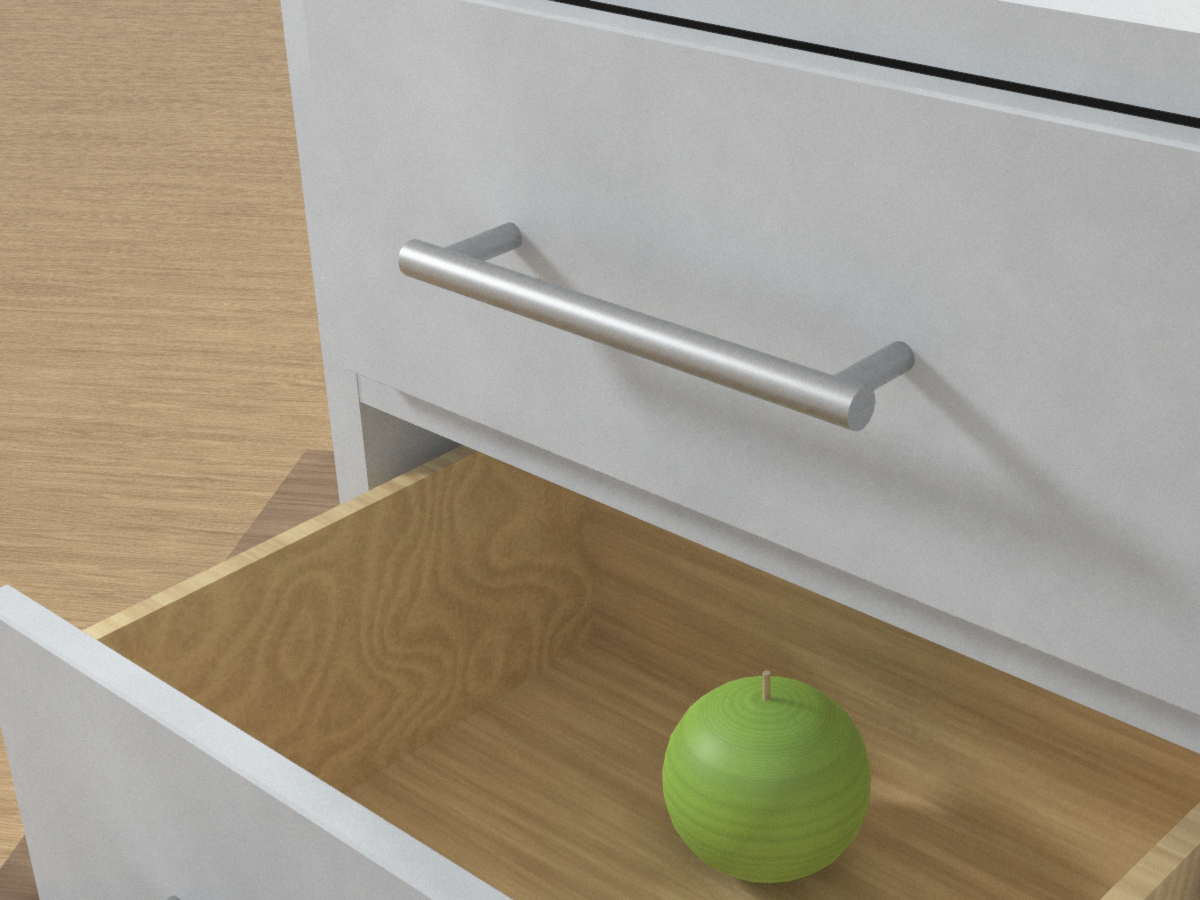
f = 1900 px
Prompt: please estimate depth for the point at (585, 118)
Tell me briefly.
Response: Around 0.514 m.

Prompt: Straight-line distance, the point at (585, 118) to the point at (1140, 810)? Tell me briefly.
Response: Around 0.283 m.

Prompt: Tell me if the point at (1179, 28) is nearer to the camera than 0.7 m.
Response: yep

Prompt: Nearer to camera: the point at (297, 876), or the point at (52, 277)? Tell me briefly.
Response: The point at (297, 876) is closer.

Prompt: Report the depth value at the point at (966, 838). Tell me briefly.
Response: The point at (966, 838) sits about 0.649 m away.

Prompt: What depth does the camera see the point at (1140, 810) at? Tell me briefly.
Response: Estimated at 0.602 m.

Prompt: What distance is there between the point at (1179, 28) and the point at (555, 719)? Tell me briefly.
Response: approx 0.399 m

